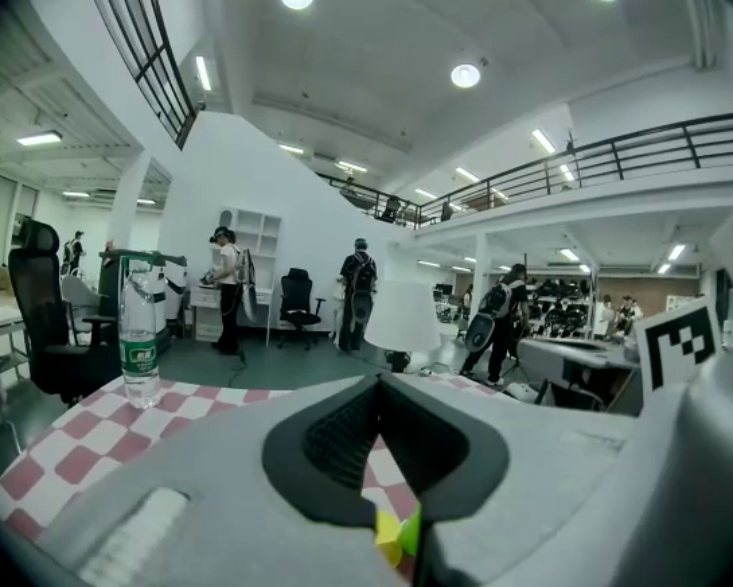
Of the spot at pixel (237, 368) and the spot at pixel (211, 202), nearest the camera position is the spot at pixel (237, 368).
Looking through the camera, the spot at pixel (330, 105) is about 4.48 m away.
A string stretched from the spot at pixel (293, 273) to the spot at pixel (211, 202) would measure 1.74 m.
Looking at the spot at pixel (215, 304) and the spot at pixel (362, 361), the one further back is the spot at pixel (362, 361).
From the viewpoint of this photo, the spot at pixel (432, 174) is 6.60 m away.
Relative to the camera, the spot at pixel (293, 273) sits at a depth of 3.17 m.
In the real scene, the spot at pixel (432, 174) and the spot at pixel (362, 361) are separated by 7.04 m, point to point.
